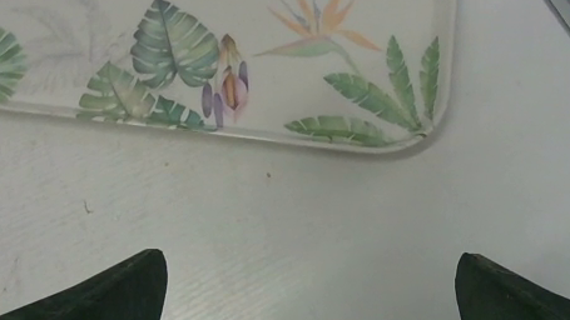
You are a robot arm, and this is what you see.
[request] sideways move needed to align with the leaf-patterned tray at x=266, y=21, in mm?
[reply] left: 32
[request] What is the remaining forward travel for the fingers to reach the leaf-patterned tray at x=266, y=21, in mm? Digits only.
[reply] 210
